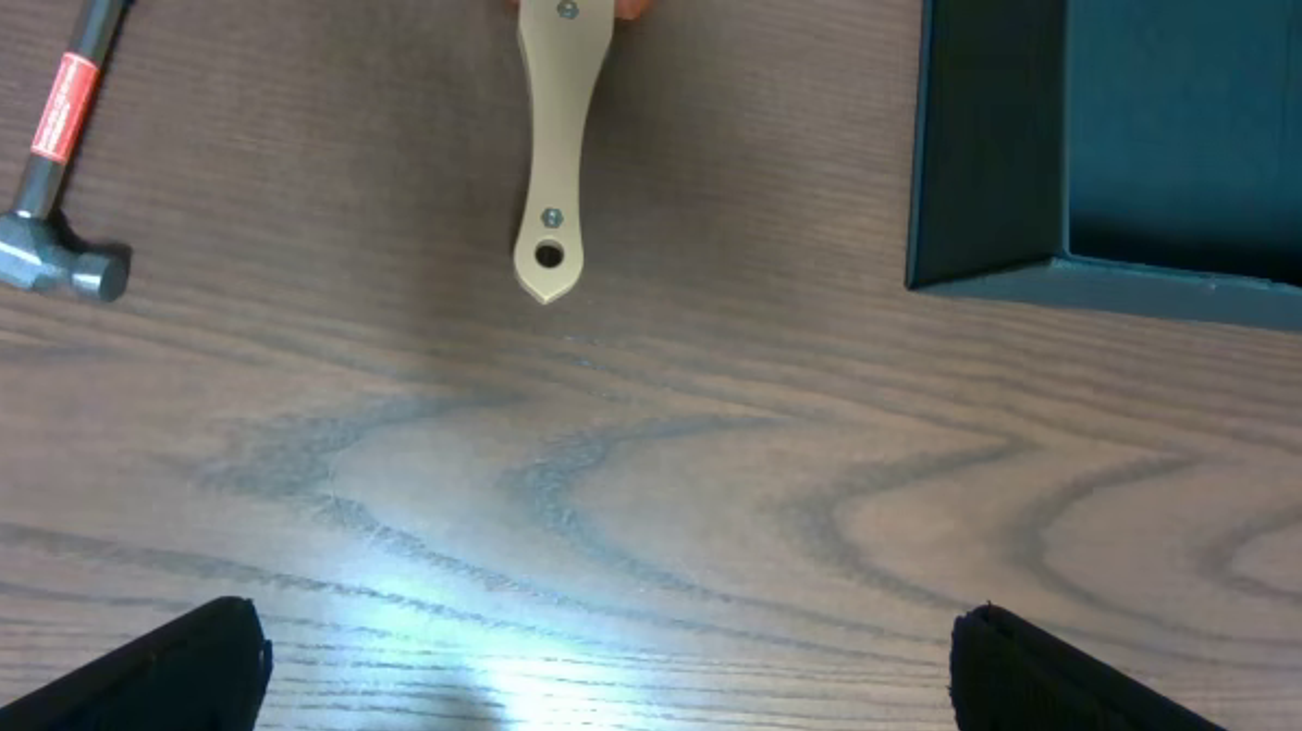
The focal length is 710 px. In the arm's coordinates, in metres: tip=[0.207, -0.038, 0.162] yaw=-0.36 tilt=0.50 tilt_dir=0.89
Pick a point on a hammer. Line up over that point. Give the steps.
Hammer: at (22, 253)
Going straight down, the gripper lands at: (528, 489)
Offset right in the image ≈ -0.165 m
Offset up in the image ≈ 0.079 m
Image right, in the arm's axes = (cos(yaw), sin(yaw)) = (cos(-0.36), sin(-0.36)) = (0.936, -0.352)
Image up, in the arm's axes = (-sin(yaw), cos(yaw)) = (0.352, 0.936)
Move = offset right × image right + offset up × image up = -0.165 × (0.936, -0.352) + 0.079 × (0.352, 0.936) = (-0.127, 0.132) m
New position = tip + move = (0.207, -0.038) + (-0.127, 0.132) = (0.080, 0.094) m
Length of the move = √((-0.127)² + 0.132²) = 0.183 m
Lined up before moving (within 0.02 m)? 0.183 ≥ 0.02, so no
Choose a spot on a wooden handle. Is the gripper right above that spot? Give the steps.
Wooden handle: at (569, 68)
Going straight down, the gripper lands at: (528, 489)
Offset right in the image ≈ 0.011 m
Offset up in the image ≈ 0.152 m
Image right, in the arm's axes = (cos(yaw), sin(yaw)) = (cos(-0.36), sin(-0.36)) = (0.936, -0.352)
Image up, in the arm's axes = (-sin(yaw), cos(yaw)) = (0.352, 0.936)
Move = offset right × image right + offset up × image up = 0.011 × (0.936, -0.352) + 0.152 × (0.352, 0.936) = (0.064, 0.138) m
New position = tip + move = (0.207, -0.038) + (0.064, 0.138) = (0.271, 0.100) m
Length of the move = √(0.064² + 0.138²) = 0.152 m
Lined up (within 0.02 m)? 0.152 ≥ 0.02, so no
